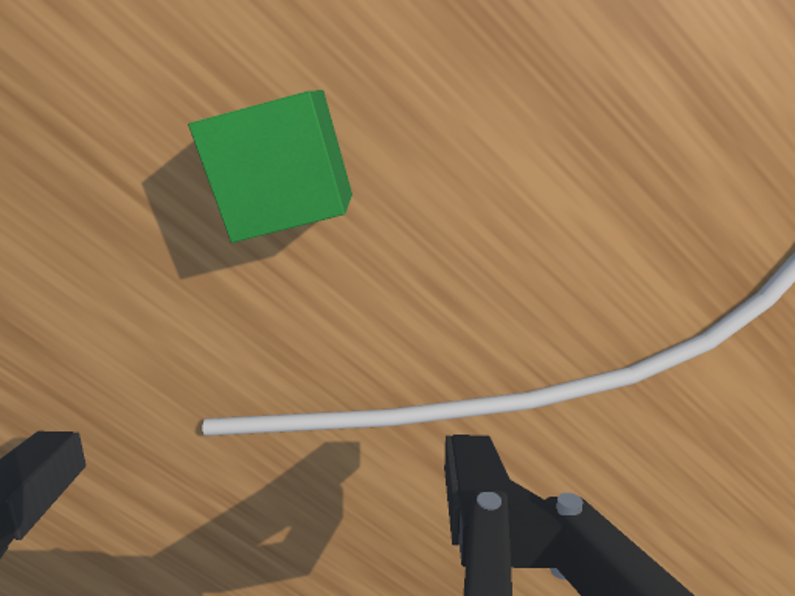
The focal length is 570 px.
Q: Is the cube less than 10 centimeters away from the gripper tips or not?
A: yep
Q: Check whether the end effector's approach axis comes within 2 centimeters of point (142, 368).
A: nope
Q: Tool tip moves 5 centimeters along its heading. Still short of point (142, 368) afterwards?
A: nope
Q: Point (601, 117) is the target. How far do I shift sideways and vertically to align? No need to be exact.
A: 8 centimeters to the right / 7 centimeters up
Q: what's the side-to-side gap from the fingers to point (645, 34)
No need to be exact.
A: 9 centimeters to the right
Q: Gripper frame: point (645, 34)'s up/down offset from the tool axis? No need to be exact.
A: 9 centimeters up
